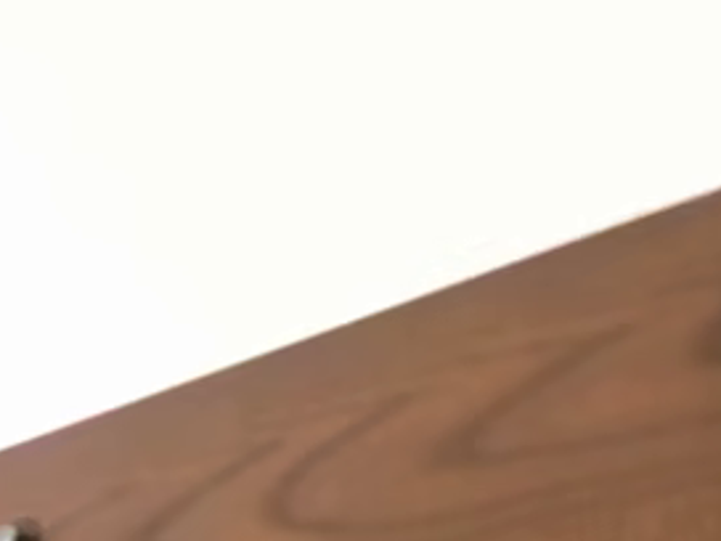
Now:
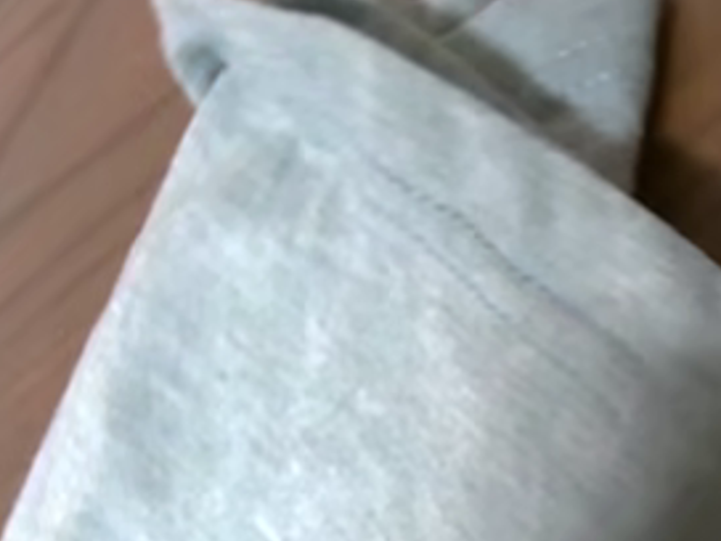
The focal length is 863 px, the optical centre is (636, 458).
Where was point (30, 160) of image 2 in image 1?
[524, 427]
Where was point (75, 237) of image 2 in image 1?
[560, 487]
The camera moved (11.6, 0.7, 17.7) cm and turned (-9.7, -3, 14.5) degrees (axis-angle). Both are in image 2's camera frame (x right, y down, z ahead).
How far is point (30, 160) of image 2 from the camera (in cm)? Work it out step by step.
Match in image 1: (524, 427)
Lens distortion: too large to triangulate
Estimated depth ≈ 22.1 cm
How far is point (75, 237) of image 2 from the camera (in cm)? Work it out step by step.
Match in image 1: (560, 487)
Lens distortion: small
With the camera's turn undone = (560, 487) rotated by (9.7, 3, -14.5) degrees = (596, 354)
Disparity in x = 596 - 75 = 521 px
Pixels from centre = 596 - 636 = -40 px
Depth = (focal length × move right - pixels from centre × move ahead) / disparity = (863 × 11.6 - (-40) × 17.7) / 521 = (10010.8 - (-708)) / 521 = 10718.8 / 521 = 20.6 cm
